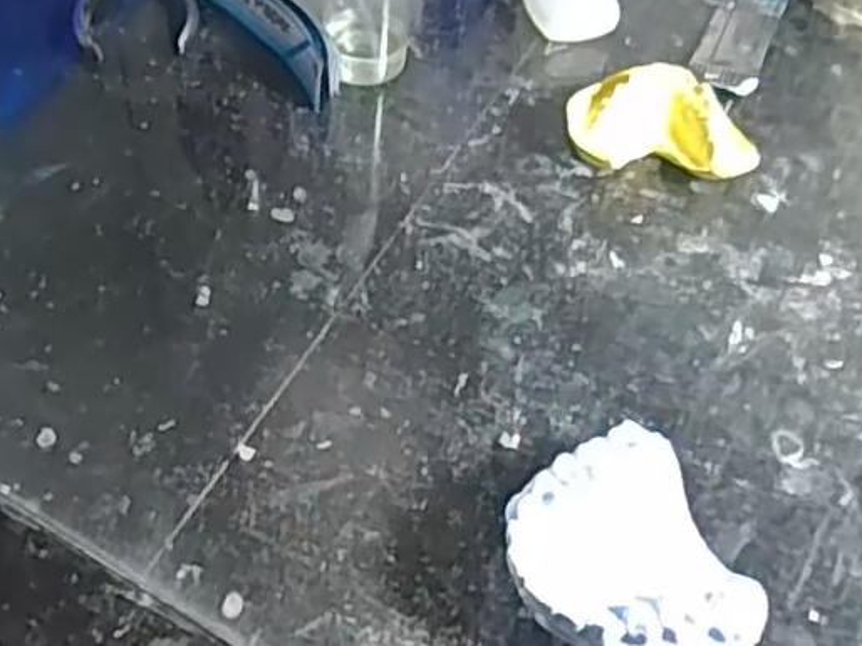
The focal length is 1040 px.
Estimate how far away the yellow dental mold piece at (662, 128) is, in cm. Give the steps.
Endpoints: (565, 129), (757, 148)
Actual size: about 7.0 cm
Size in the image = sqrt((757 - 565)^2 + (148 - 129)^2) = 193 px
Depth = focal length * actual size / size in the image = 1040 * 7.0 / 193 = 37.7 cm
